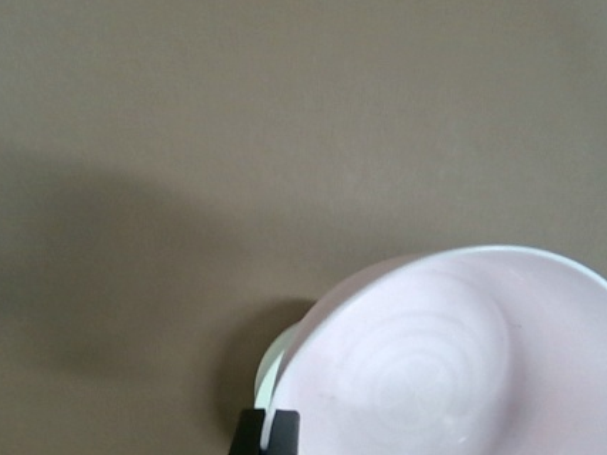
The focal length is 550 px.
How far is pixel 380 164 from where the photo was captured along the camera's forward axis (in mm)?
365

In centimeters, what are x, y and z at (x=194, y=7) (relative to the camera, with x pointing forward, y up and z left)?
(31.7, 12.4, 6.2)

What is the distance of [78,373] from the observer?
32.2cm

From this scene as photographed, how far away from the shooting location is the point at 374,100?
358 millimetres

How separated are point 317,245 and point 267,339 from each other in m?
0.07

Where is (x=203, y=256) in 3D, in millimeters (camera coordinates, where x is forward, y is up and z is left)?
(337, -18, 61)

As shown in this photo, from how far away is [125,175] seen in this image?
317 mm

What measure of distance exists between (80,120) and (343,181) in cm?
16.0

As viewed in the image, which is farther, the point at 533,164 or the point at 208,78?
the point at 533,164

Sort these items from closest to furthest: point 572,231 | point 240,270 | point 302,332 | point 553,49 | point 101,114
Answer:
point 302,332
point 101,114
point 240,270
point 553,49
point 572,231

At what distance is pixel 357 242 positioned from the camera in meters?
0.37

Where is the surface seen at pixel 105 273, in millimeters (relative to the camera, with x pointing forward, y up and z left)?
(320, -27, 115)

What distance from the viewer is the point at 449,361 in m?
0.20

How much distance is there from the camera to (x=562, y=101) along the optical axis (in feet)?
1.32

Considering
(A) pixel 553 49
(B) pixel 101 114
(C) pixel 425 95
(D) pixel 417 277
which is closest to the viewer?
(D) pixel 417 277

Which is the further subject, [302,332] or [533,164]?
[533,164]

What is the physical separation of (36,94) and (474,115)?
0.27 metres

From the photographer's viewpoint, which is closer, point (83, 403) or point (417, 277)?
point (417, 277)

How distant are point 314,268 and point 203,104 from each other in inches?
4.85

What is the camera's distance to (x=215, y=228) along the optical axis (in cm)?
33.7

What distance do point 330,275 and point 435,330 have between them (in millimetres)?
166

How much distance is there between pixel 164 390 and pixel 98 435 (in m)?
0.05

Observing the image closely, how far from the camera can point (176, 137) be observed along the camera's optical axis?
32.3 cm
